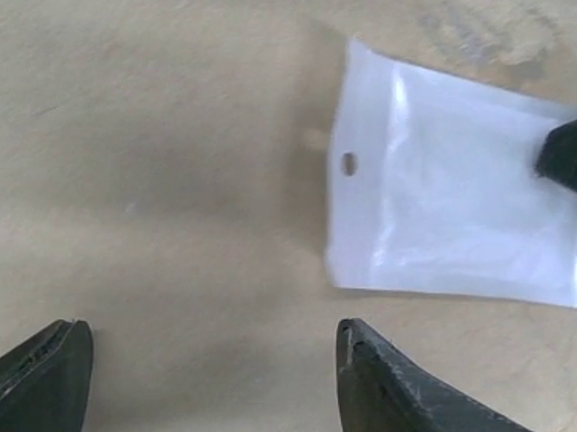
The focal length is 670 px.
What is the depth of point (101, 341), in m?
0.159
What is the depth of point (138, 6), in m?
0.157
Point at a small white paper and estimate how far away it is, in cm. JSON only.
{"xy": [451, 224], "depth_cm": 18.8}
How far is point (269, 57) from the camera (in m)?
0.168
